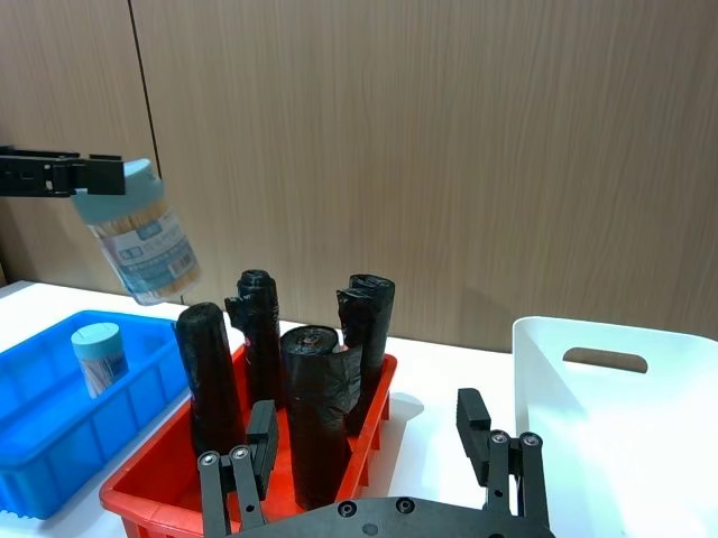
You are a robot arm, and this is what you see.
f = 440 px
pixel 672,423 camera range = 44.4 cm
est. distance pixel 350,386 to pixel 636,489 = 29.0 cm
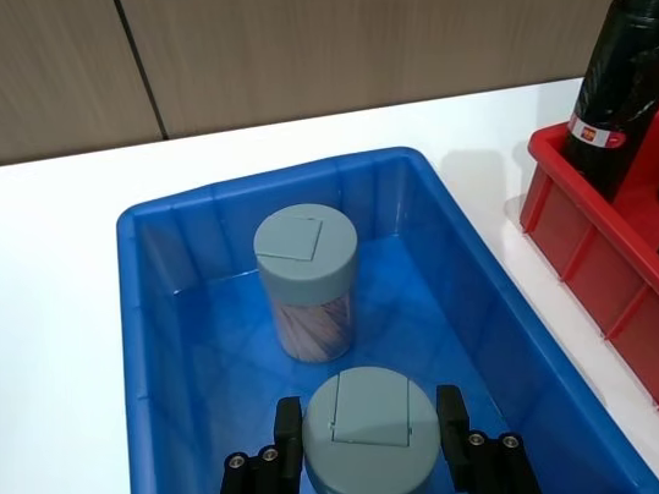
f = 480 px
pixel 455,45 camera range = 43.0 cm
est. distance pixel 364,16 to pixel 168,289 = 26.6 cm
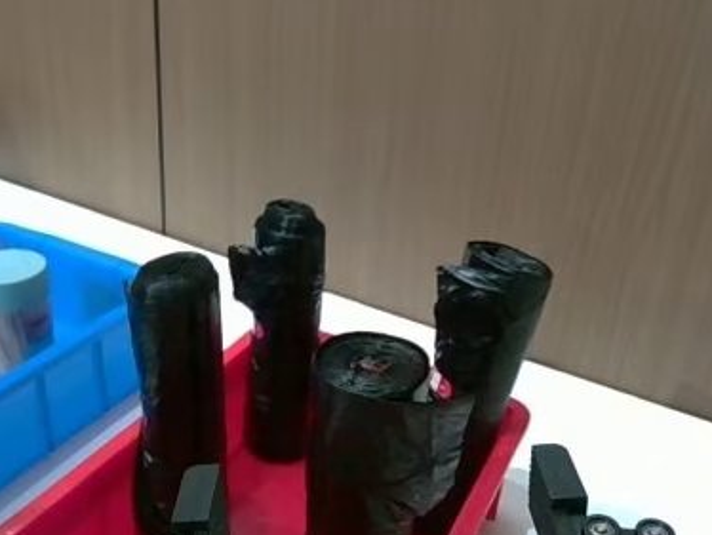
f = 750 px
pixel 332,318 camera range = 63.9 cm
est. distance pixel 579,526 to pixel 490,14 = 44.0 cm
